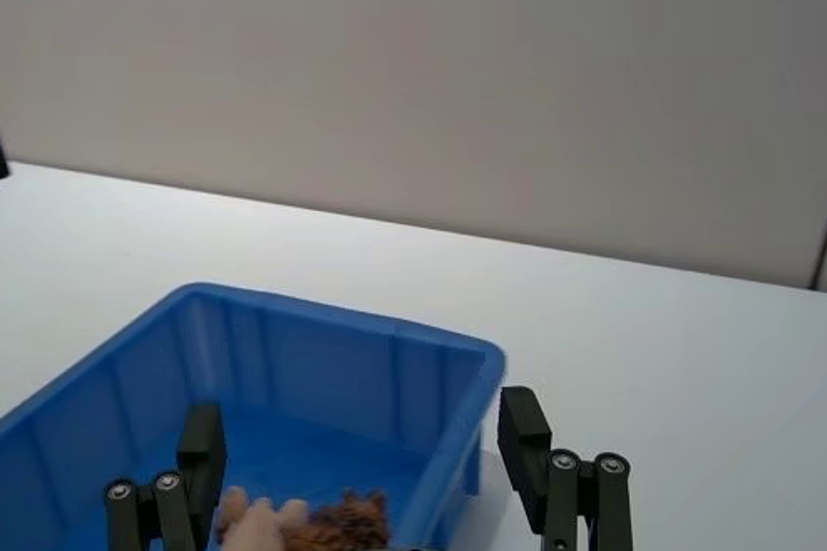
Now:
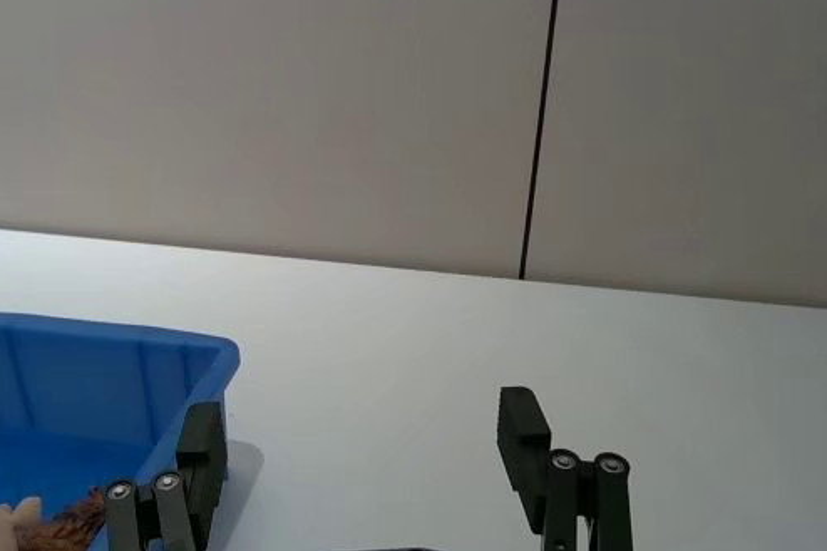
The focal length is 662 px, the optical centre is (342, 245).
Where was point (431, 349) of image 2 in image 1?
[706, 367]
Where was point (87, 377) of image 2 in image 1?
[336, 366]
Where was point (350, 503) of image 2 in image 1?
hidden
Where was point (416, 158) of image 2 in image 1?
[690, 141]
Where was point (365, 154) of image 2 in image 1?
[627, 135]
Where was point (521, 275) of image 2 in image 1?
[813, 285]
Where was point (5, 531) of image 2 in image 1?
[272, 532]
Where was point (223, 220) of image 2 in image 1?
[454, 200]
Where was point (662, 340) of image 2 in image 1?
out of view
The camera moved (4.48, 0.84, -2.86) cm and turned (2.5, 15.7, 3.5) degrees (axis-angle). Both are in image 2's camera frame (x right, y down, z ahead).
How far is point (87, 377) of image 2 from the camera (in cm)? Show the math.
Match in image 1: (336, 366)
Lens distortion: small
With the camera's turn undone = (336, 366) rotated by (-2.5, -15.7, -3.5) degrees = (157, 408)
Disparity in x = 157 − 87 = 70 px
Pixels from centre = 157 − 342 = -185 px
Depth = (focal length × move right − pixels from centre × move ahead) ÷ disparity = (662 × 4.48 − (-185) × (-2.86)) ÷ 70 = (2965.76 − 529.1) ÷ 70 = 2436.66 ÷ 70 = 34.8 cm
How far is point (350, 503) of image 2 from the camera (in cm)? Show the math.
Match in image 1: hidden, so can't triangulate
Estimated depth ≈ 32.6 cm
